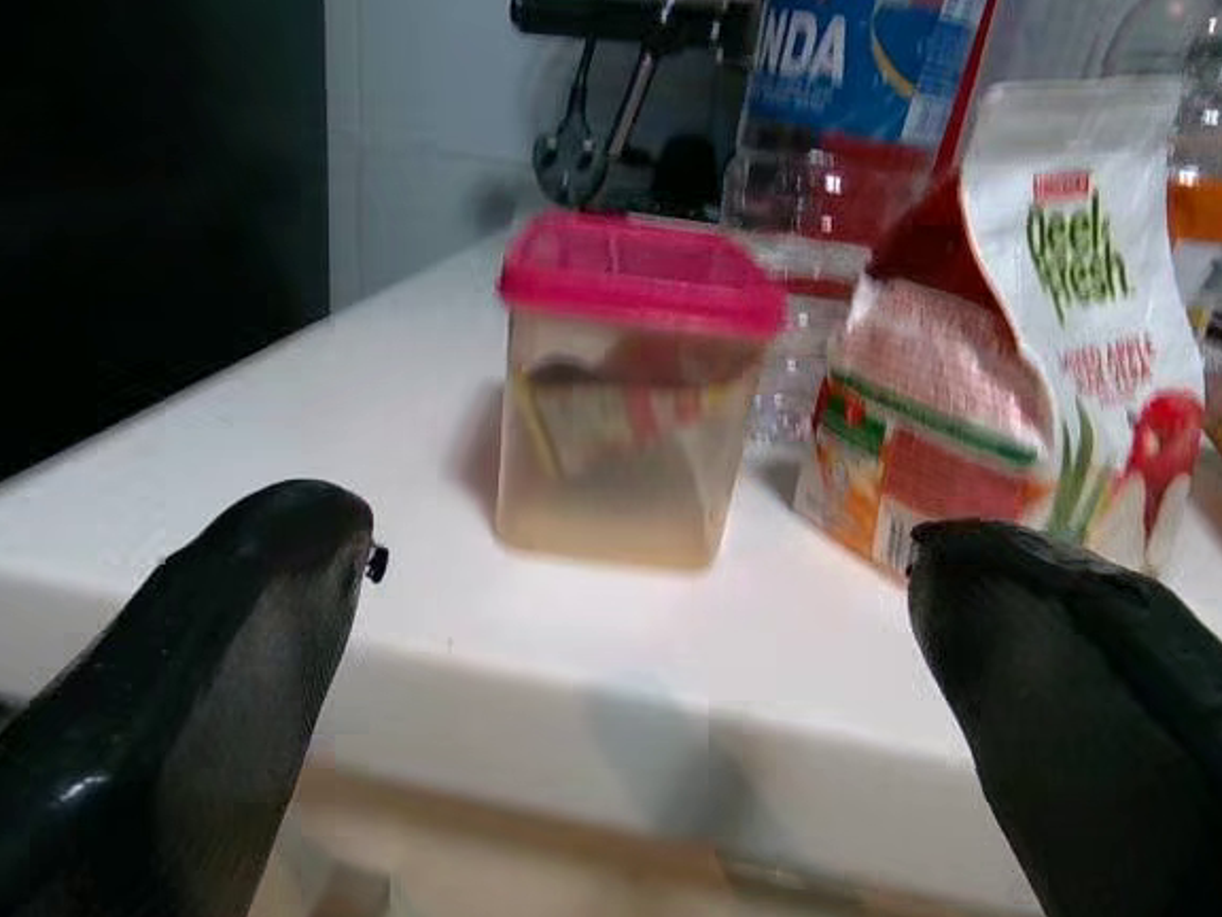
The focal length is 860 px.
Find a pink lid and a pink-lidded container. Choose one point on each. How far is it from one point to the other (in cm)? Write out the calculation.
Pink lid: pixel (561, 277), depth ≈ 17.6 cm
Pink-lidded container: pixel (646, 323), depth ≈ 17.5 cm
Offset in the image plane ≈ 2.0 cm
Depth offset = 17.6 − 17.5 = 0.1 cm
Straight-line distance = √(offset in the image plane² + depth offset²) = √(2.0² + 0.1²) = 2.0 cm
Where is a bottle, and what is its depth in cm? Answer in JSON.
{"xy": [866, 37], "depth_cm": 23.2}
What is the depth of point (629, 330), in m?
0.176
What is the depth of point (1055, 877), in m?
0.077
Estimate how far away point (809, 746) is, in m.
0.159
